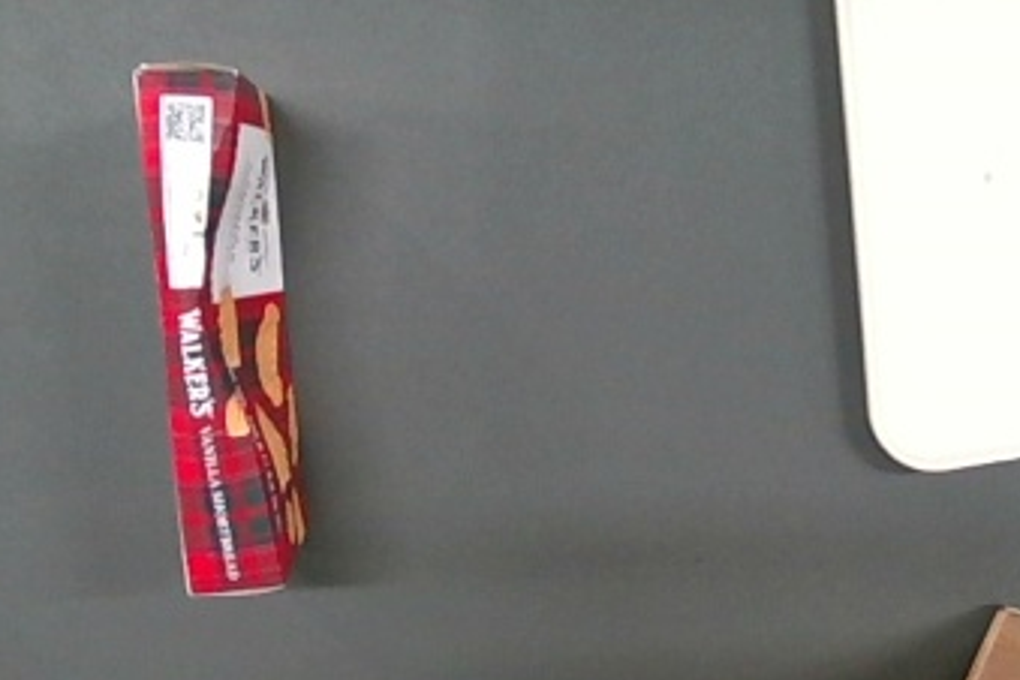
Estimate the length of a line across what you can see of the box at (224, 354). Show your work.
Actual size ~ 20.9 cm
Opposite edges: (198, 66), (247, 590)
Size in the image = sqrt((247 - 198)**2 + (590 - 66)**2) = 526 px
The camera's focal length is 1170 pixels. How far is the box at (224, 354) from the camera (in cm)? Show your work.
Depth = focal length * actual size / size in the image = 1170 * 20.9 / 526 = 46.5 cm
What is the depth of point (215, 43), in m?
0.537
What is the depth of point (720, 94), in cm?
54.3
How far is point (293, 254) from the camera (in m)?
0.559
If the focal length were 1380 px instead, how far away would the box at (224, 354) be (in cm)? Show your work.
Depth = focal length * actual size / size in the image = 1380 * 20.9 / 526 = 54.8 cm
